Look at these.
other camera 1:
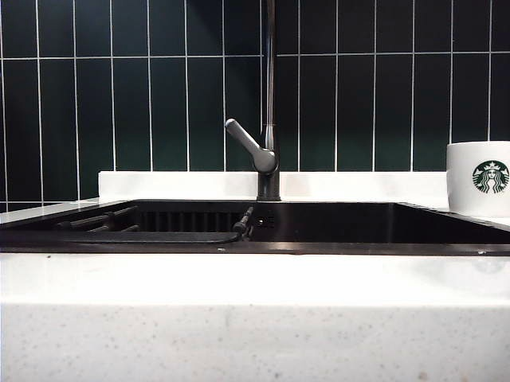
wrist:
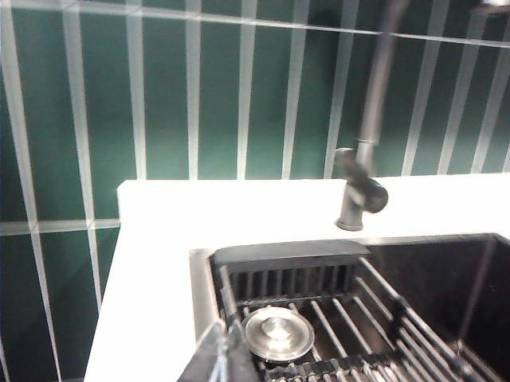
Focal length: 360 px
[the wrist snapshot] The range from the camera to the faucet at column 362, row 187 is 19.2 in.
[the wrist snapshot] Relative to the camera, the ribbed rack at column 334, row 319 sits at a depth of 18.9 in.
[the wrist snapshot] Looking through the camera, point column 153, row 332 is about 13.1 in away.
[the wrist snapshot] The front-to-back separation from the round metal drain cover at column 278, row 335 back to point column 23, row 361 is 8.0 in.
